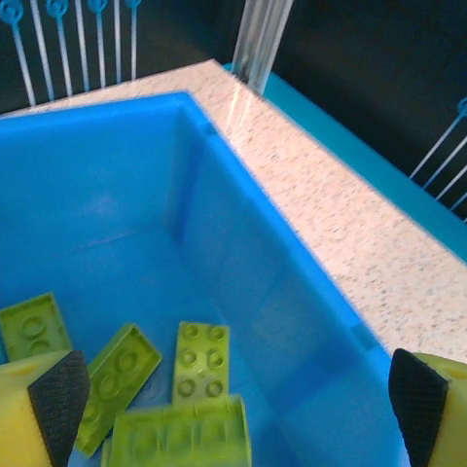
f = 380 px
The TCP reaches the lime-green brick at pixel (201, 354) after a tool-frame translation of 22 mm to the left, 95 mm down and 101 mm forward.
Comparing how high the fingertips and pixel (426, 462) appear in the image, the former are higher.
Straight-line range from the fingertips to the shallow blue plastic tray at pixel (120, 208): 194 mm.
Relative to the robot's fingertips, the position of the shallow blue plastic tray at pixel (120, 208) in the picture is higher.
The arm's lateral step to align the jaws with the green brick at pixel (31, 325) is 123 mm to the left.
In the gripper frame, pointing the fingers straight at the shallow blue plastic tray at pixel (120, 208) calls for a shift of 83 mm to the left and 31 mm down.
